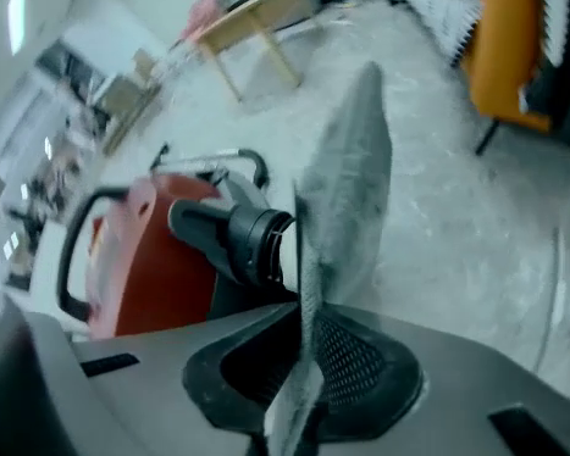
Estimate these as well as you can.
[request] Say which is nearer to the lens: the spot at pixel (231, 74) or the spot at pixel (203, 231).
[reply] The spot at pixel (203, 231)
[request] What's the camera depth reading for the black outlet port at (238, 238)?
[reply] 12.4 cm
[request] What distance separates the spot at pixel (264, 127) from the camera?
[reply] 79.2 cm
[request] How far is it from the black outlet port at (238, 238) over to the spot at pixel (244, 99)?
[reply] 119.0 cm
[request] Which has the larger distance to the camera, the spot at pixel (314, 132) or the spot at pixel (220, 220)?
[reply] The spot at pixel (314, 132)
